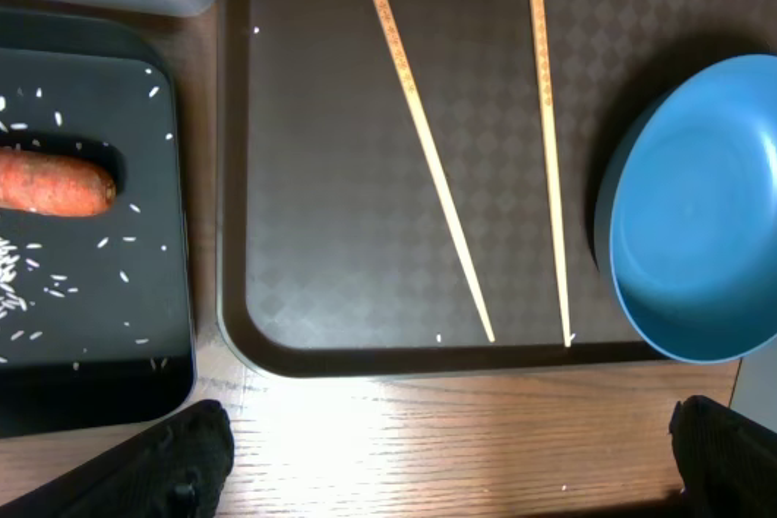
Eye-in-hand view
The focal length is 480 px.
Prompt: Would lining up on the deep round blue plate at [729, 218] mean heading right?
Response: yes

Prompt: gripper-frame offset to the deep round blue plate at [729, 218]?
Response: right: 21.5 centimeters, down: 6.2 centimeters, forward: 26.7 centimeters

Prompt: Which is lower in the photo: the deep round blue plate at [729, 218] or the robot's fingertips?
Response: the robot's fingertips

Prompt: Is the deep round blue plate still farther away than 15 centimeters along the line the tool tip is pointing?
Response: yes

